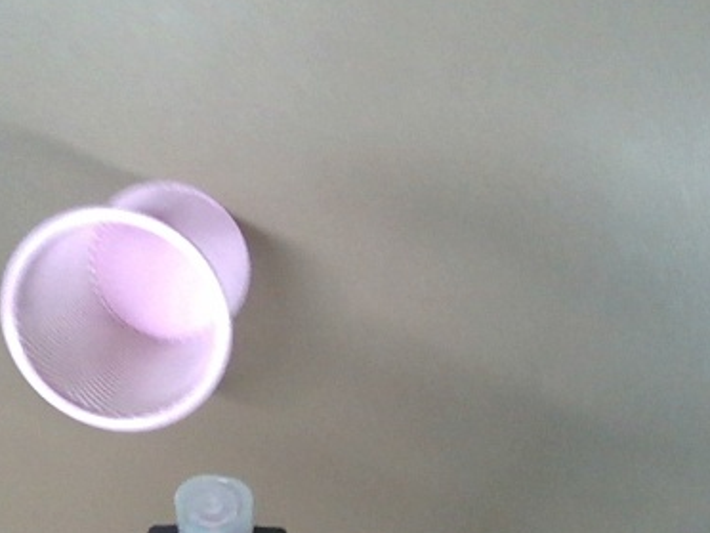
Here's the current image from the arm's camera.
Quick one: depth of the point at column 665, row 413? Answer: 39 cm
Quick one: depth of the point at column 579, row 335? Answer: 38 cm
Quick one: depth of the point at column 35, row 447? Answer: 39 cm
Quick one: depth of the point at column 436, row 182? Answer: 36 cm
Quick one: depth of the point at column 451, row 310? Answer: 37 cm
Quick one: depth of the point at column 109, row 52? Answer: 34 cm
